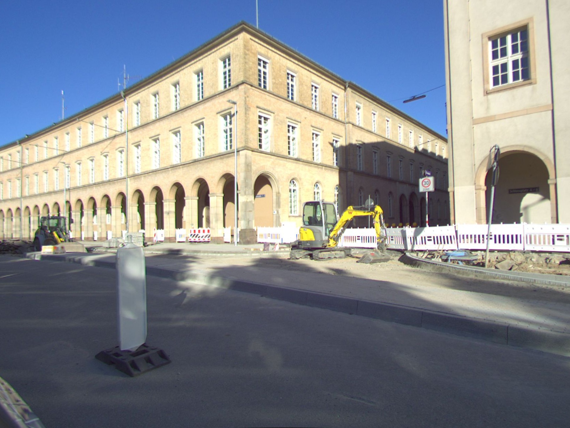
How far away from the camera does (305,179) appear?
27074mm

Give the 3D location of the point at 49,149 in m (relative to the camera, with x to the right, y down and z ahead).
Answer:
(-29.40, -7.85, 44.31)

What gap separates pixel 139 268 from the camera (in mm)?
10135

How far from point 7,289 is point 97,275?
2.05 metres

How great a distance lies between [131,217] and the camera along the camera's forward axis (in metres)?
32.5

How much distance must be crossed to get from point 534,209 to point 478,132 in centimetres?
428

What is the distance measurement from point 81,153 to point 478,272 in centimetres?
4101

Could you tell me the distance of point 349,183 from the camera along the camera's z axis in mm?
31643

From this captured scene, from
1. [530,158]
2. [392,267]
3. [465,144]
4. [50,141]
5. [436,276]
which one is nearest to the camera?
[436,276]

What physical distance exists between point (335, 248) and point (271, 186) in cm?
1140

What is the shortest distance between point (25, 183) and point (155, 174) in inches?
1246

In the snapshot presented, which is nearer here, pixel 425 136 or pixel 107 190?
pixel 107 190

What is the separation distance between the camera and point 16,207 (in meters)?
50.3

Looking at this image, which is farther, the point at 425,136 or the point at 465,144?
the point at 425,136

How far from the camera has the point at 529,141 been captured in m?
12.7

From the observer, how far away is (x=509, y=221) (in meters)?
15.5

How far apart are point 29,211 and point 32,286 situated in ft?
166

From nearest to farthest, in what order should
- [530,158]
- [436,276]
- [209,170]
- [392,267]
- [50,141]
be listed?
1. [436,276]
2. [392,267]
3. [530,158]
4. [209,170]
5. [50,141]

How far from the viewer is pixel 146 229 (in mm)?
30555

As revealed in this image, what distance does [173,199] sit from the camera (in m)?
28.9

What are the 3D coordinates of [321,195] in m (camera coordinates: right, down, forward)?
(2.93, -1.49, 28.88)

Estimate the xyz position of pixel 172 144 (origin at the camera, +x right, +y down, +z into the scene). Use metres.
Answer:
(-8.94, -5.39, 28.39)

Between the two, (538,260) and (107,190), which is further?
(107,190)
